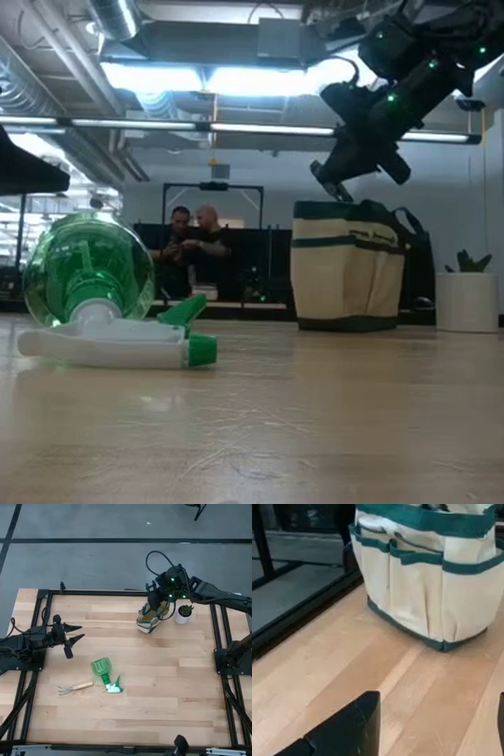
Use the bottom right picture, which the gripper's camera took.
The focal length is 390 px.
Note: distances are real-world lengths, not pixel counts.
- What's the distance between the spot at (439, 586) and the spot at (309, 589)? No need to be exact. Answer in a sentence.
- The estimated distance from the spot at (309, 589) to the spot at (439, 586) is 96 in.
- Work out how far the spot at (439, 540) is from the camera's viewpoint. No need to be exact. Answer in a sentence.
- Relative to the camera, the spot at (439, 540) sits at a depth of 13 in.
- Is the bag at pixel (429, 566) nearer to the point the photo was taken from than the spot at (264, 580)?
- yes
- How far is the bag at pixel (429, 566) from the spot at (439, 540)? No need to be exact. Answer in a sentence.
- The segment joining the bag at pixel (429, 566) and the spot at (439, 540) has a length of 1 in.
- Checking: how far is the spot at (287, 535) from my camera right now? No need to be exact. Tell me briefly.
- The camera depth at the spot at (287, 535) is 150 in.
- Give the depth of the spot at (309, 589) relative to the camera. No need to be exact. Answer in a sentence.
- The camera is separated from the spot at (309, 589) by 107 in.
